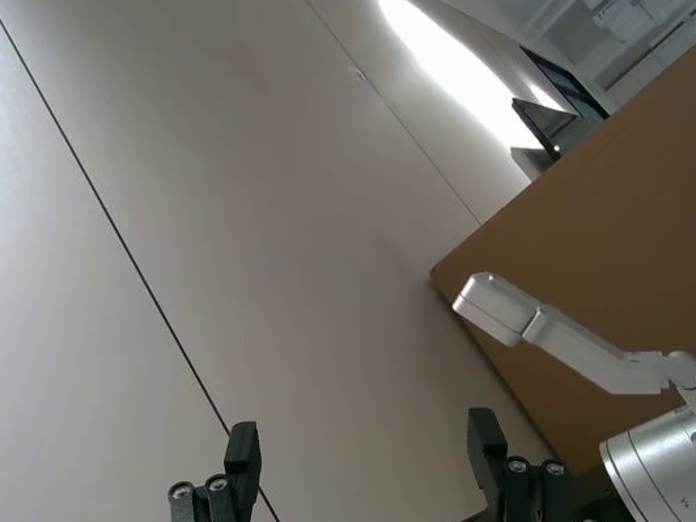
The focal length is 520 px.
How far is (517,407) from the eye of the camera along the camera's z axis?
98.1 cm

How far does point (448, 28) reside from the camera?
7.668ft

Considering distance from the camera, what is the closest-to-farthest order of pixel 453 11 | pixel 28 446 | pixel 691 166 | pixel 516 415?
pixel 28 446 → pixel 691 166 → pixel 516 415 → pixel 453 11

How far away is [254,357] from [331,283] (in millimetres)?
226

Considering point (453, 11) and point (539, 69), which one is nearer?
point (453, 11)

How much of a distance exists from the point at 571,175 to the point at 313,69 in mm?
730

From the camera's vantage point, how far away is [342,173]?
1.091 meters

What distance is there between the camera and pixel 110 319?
1.927 feet

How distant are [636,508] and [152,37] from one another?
40.50 inches

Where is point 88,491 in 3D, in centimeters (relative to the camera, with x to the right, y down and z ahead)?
(-24.2, 21.5, 47.2)

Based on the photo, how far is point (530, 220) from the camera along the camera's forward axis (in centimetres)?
91.9

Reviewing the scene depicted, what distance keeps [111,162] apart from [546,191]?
69.8 centimetres

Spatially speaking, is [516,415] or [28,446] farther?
[516,415]

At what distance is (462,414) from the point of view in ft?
2.853

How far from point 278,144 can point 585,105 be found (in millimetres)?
2789

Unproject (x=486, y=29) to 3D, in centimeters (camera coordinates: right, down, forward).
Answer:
(76.5, -128.4, 285.7)

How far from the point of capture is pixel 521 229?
930 millimetres

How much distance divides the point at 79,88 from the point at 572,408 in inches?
38.28

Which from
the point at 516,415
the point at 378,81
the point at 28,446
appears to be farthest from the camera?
the point at 378,81

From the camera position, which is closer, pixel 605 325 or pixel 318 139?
pixel 605 325

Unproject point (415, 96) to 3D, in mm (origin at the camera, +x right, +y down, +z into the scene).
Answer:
(202, -496, 1554)

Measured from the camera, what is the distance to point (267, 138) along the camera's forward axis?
3.278 ft

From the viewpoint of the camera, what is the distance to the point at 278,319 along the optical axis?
2.434ft
